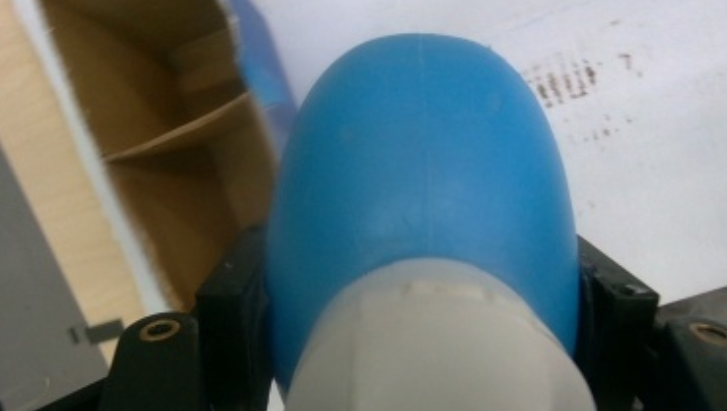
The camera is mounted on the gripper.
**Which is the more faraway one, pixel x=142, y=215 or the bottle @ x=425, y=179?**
pixel x=142, y=215

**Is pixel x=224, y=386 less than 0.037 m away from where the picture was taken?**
nope

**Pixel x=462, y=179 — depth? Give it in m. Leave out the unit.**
0.073

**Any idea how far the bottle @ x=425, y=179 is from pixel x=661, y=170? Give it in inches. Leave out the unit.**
16.9

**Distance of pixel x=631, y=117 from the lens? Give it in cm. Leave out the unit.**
39.7

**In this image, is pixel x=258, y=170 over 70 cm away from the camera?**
nope

